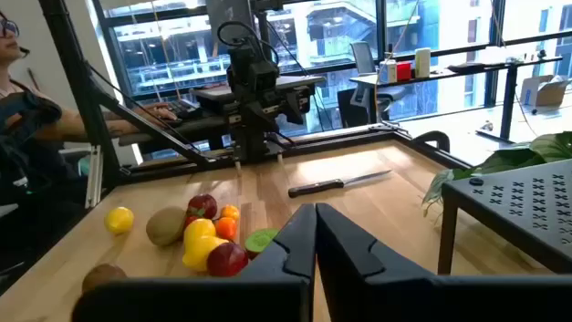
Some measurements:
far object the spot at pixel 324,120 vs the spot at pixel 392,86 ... the spot at pixel 324,120
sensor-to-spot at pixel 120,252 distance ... 1.5 ft
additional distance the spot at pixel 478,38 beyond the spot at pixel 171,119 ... 8.6 ft
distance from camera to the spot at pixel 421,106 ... 12.2 ft
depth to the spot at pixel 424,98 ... 12.1 ft
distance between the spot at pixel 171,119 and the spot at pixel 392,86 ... 6.2 ft
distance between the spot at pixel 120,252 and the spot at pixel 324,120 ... 11.4 ft
